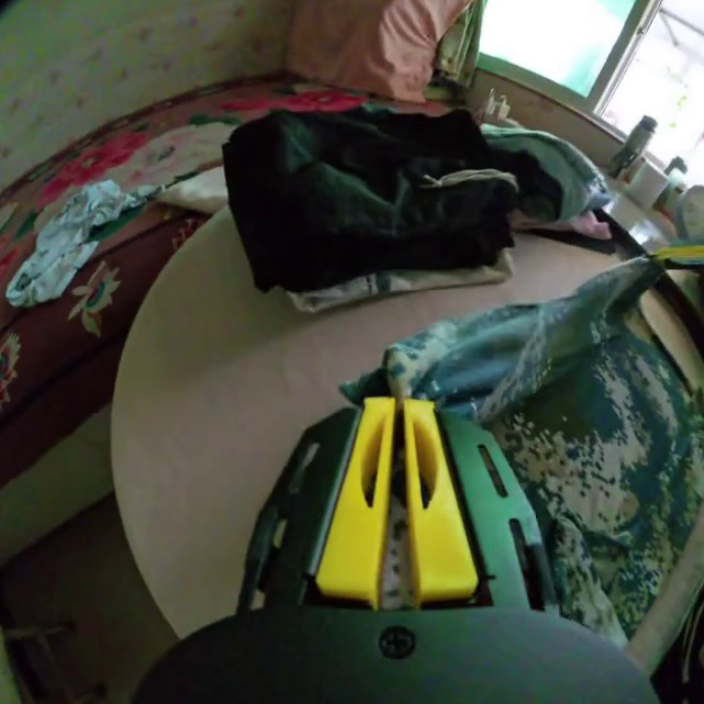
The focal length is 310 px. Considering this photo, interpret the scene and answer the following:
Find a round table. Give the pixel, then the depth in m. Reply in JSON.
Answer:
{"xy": [198, 416], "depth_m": 0.228}

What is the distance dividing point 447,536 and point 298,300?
21.1 cm

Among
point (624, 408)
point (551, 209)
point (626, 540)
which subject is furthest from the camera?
point (551, 209)

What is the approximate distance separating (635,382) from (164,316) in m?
0.526

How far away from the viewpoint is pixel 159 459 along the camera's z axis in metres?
0.207

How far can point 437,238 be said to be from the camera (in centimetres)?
26.9

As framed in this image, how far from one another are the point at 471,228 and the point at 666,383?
33.7cm

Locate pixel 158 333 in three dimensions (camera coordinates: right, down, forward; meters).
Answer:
(-0.186, -0.023, 0.271)

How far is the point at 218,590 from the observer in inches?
6.27

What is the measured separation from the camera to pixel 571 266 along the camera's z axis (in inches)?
14.87

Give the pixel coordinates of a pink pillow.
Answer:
[368, 22]

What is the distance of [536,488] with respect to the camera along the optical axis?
0.203 meters

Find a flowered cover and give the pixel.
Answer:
[9, 314]

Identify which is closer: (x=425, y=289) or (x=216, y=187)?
(x=425, y=289)

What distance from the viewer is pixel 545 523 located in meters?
0.186

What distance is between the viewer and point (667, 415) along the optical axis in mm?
246

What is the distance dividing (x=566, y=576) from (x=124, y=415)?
15.11 inches

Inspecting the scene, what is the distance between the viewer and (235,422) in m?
0.227

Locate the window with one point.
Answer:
(571,7)

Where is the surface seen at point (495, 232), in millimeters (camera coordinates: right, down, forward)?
(155, -139, 312)

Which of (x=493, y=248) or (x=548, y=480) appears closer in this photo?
(x=548, y=480)
